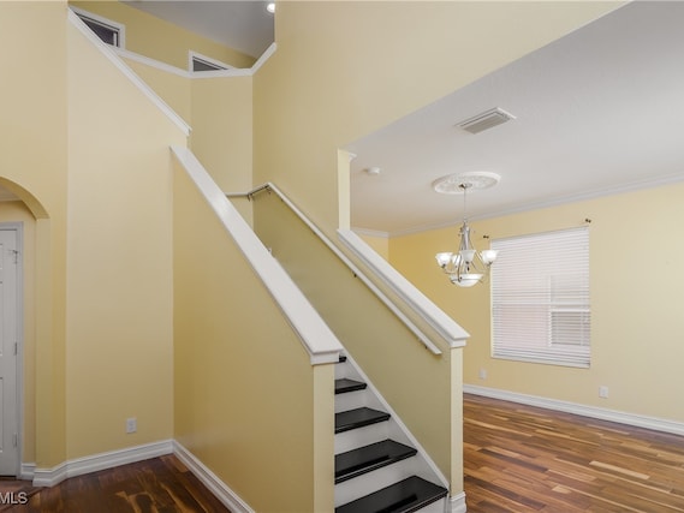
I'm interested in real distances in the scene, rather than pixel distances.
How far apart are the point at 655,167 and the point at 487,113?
2315mm

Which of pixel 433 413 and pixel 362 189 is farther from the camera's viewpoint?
pixel 362 189

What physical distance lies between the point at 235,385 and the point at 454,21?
2.55 m

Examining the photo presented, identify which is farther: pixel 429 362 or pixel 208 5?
pixel 208 5

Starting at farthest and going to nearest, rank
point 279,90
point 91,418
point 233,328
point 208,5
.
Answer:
point 208,5 > point 279,90 > point 91,418 > point 233,328

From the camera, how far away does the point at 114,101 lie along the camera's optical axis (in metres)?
3.28

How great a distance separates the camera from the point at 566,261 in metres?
4.94

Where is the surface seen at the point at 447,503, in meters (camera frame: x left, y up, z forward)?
(-0.64, -1.52, 2.50)

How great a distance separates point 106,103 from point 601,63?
3.44 m

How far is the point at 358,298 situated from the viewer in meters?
3.23

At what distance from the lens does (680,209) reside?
4.09 meters

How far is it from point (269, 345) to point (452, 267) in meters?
4.13

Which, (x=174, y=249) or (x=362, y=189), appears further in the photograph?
(x=362, y=189)

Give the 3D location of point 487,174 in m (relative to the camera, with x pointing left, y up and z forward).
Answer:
(-1.36, 0.77, 3.85)

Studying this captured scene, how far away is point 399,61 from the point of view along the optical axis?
277 centimetres

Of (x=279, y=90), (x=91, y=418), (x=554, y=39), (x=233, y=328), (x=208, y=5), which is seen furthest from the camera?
(x=208, y=5)

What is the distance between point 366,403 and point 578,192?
3.48 meters

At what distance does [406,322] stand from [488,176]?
188 centimetres

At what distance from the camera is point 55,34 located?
295 centimetres

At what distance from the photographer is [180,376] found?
10.7 ft

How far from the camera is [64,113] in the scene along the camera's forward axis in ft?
9.87

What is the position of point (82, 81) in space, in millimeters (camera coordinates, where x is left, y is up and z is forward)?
(2037, 1374, 3110)

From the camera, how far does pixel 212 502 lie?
256 centimetres
